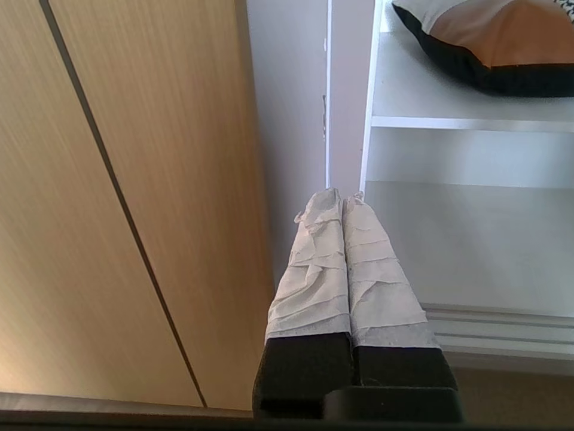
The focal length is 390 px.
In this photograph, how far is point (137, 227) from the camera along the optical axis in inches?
19.27

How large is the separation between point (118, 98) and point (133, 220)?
0.159 metres

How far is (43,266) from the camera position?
0.556 metres

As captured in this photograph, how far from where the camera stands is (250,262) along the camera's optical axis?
51.3cm

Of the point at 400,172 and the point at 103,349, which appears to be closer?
the point at 103,349

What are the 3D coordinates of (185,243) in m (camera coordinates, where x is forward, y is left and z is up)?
(0.501, 0.130, -0.036)

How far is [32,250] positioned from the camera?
1.764 ft

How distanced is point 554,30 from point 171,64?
1.908 ft

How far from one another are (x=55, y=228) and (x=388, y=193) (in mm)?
849

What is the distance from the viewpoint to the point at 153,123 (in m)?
0.393

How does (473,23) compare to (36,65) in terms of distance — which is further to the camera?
(473,23)

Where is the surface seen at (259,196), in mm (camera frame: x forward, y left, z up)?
(443, 31, 22)

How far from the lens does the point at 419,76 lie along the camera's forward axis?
0.673 metres

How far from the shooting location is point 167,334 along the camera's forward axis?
646mm

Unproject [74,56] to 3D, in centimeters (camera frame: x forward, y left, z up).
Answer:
(36.0, 19.3, 14.5)

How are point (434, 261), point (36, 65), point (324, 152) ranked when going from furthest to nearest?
point (434, 261) → point (324, 152) → point (36, 65)

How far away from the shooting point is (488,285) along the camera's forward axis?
87.4 centimetres

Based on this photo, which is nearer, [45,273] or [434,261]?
[45,273]

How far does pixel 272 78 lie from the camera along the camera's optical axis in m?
0.473

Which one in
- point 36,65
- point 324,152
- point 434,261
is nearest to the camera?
point 36,65

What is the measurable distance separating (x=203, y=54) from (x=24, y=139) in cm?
22.9

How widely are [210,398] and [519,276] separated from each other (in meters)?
0.744

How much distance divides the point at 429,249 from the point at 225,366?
0.566 m
